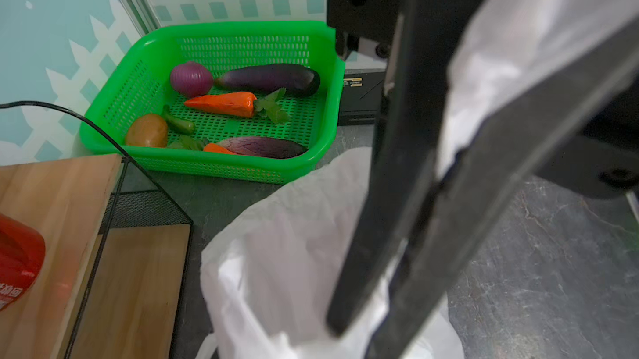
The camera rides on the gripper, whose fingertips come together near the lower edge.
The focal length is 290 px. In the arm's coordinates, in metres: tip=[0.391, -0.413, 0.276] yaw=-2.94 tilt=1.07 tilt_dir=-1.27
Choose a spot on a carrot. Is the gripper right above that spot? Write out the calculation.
Carrot: pixel (223, 104)
Going straight down, the gripper lands at: (278, 349)
Gap right in the picture ≈ -0.133 m
Gap up in the picture ≈ 0.369 m
Picture right, in the arm's axes = (cos(yaw), sin(yaw)) = (cos(-2.94), sin(-2.94)) = (-0.980, -0.200)
Picture up, in the arm's axes = (-sin(yaw), cos(yaw)) = (0.200, -0.980)
Move = gap right · picture right + gap up · picture up = -0.133 · (-0.980, -0.200) + 0.369 · (0.200, -0.980) = (0.204, -0.335) m
New position = tip + move = (0.391, -0.413) + (0.204, -0.335) = (0.595, -0.748) m
Distance to move = √(0.204² + (-0.335)²) = 0.392 m
Lined up (within 0.02 m)? 0.392 ≥ 0.02, so no
